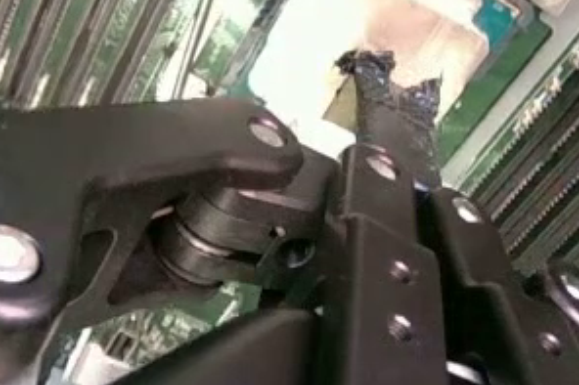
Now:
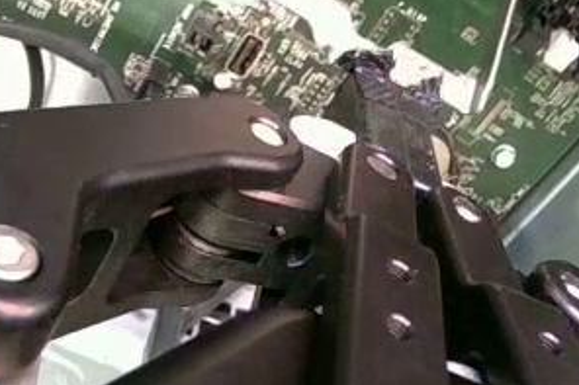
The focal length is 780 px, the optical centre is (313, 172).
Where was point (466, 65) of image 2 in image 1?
hidden
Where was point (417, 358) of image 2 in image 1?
on the gripper
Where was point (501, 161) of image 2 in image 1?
out of view
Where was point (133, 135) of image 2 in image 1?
on the gripper
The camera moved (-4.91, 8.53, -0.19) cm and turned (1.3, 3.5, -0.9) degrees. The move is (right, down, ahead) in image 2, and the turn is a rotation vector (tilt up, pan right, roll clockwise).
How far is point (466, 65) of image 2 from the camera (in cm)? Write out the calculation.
In image 1: hidden, so can't triangulate
Depth by eye ≈ 23.1 cm
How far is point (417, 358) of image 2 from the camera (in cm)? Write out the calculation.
In image 1: it moves with the camera, so can't triangulate
Depth by eye ≈ 7.9 cm
